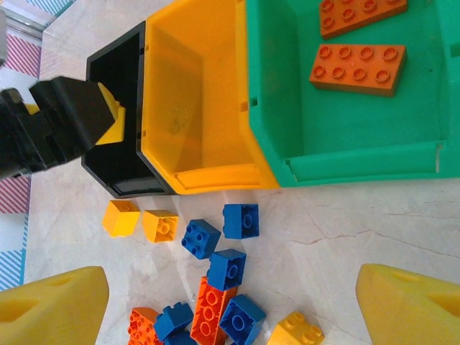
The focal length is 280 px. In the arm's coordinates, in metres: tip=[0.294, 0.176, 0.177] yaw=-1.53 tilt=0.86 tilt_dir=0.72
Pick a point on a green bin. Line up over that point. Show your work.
Green bin: at (287, 108)
Going straight down, the gripper lands at: (352, 244)
Offset right in the image ≈ -0.032 m
Offset up in the image ≈ 0.109 m
Image right, in the arm's axes = (cos(yaw), sin(yaw)) = (cos(-1.53), sin(-1.53)) = (0.041, -0.999)
Image up, in the arm's axes = (-sin(yaw), cos(yaw)) = (0.999, 0.041)
Move = offset right * image right + offset up * image up = -0.032 * (0.041, -0.999) + 0.109 * (0.999, 0.041) = (0.108, 0.036) m
Goal = tip + move = (0.294, 0.176) + (0.108, 0.036) = (0.402, 0.212) m
Length of the move = sqrt(0.108^2 + 0.036^2) = 0.114 m
Already lined up (within 0.02 m)? 0.114 >= 0.02, so no
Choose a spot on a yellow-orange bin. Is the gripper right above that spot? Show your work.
Yellow-orange bin: at (201, 86)
Going straight down, the gripper lands at: (352, 244)
Offset right in the image ≈ -0.151 m
Offset up in the image ≈ 0.177 m
Image right, in the arm's axes = (cos(yaw), sin(yaw)) = (cos(-1.53), sin(-1.53)) = (0.041, -0.999)
Image up, in the arm's axes = (-sin(yaw), cos(yaw)) = (0.999, 0.041)
Move = offset right * image right + offset up * image up = -0.151 * (0.041, -0.999) + 0.177 * (0.999, 0.041) = (0.171, 0.158) m
Goal = tip + move = (0.294, 0.176) + (0.171, 0.158) = (0.465, 0.334) m
Length of the move = sqrt(0.171^2 + 0.158^2) = 0.233 m
Lined up (within 0.02 m)? 0.233 >= 0.02, so no
